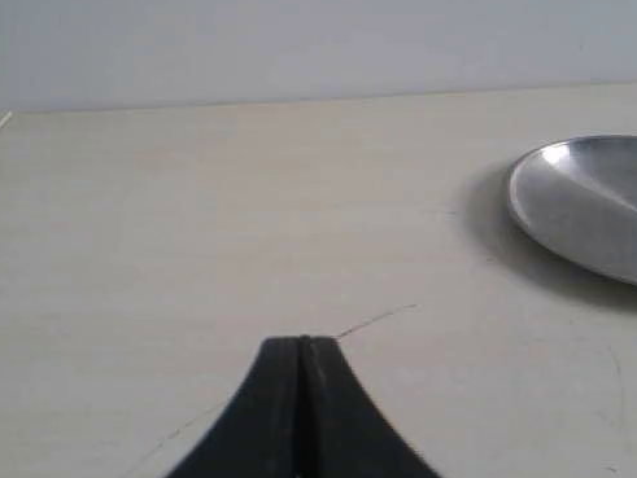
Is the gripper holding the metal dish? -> No, the gripper isn't touching the dish.
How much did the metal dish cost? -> Can't tell from the photo.
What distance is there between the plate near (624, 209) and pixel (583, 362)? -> 17.1 centimetres
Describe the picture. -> A shiny, round metal dish sits at the right of a pale, scuffed surface, with dark gripper fingers at the bottom and a plain light wall behind.
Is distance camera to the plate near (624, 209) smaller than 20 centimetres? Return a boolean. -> False
